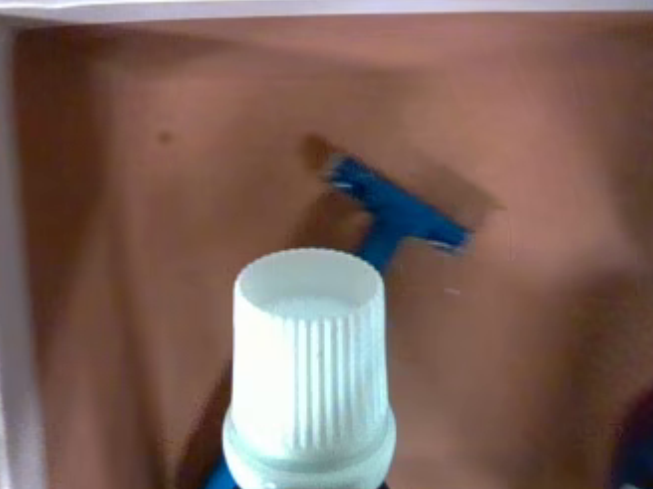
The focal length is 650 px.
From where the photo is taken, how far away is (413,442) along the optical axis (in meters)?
0.195

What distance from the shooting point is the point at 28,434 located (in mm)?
106

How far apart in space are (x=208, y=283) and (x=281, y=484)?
12.6 cm

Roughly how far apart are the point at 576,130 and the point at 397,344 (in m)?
0.079

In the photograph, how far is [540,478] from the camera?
0.642ft

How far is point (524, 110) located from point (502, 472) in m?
0.108

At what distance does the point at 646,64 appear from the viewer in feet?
0.590

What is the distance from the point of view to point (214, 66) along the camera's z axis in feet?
0.589

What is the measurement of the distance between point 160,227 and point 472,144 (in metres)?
0.092

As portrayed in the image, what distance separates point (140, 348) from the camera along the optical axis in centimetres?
19.1

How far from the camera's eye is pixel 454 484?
0.197 meters

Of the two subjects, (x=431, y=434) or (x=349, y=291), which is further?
(x=431, y=434)

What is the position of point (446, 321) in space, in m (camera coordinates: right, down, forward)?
(0.035, 0.023, 0.190)

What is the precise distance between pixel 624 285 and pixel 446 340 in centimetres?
5.4

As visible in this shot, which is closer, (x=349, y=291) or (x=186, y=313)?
(x=349, y=291)

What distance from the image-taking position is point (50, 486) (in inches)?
4.40

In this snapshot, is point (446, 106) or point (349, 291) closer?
point (349, 291)

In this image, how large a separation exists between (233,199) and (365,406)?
125 mm

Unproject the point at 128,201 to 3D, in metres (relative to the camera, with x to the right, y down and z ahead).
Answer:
(-0.057, -0.012, 0.187)

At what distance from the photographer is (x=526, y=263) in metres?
0.188

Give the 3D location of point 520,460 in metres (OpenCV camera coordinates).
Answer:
(0.059, 0.066, 0.195)
